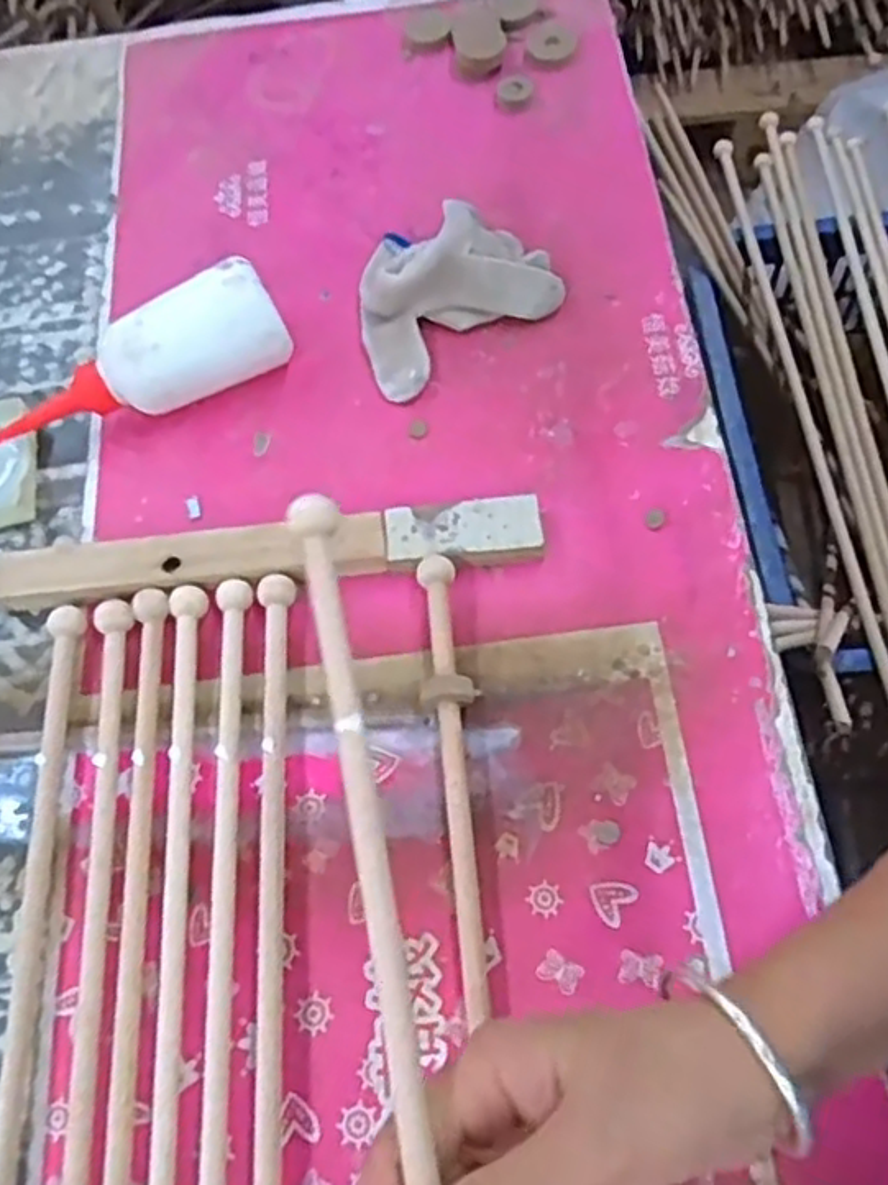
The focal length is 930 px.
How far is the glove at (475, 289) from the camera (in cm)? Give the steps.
Endpoints: (368, 360), (546, 252)
Actual size ≈ 12.3 cm
Apparent size = √((546 − 368)² + (360 − 252)²) = 208 px
Depth = focal length × actual size ÷ apparent size = 930 × 12.3 ÷ 208 = 55.0 cm
